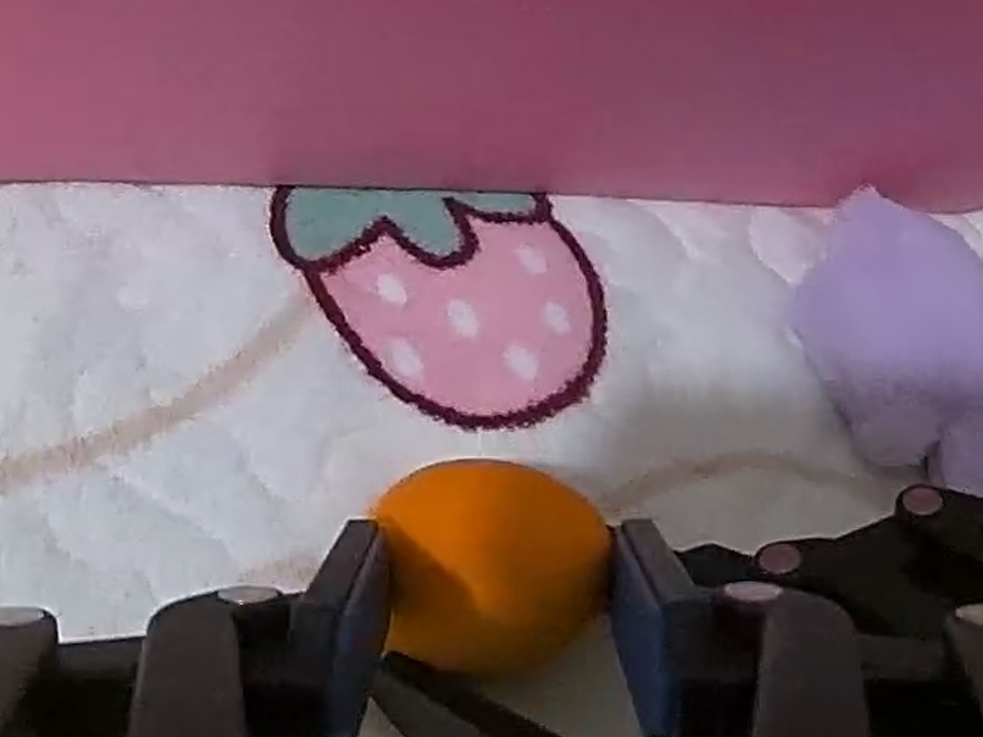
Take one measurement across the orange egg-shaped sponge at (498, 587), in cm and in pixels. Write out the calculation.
Real span ≈ 3.4 cm
Endpoints: (484, 461), (508, 674)
Span in pixels = √((508 − 484)² + (674 − 461)²) = 214 px
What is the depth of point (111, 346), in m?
0.196
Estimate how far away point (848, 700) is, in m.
0.081
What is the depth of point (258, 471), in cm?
19.5
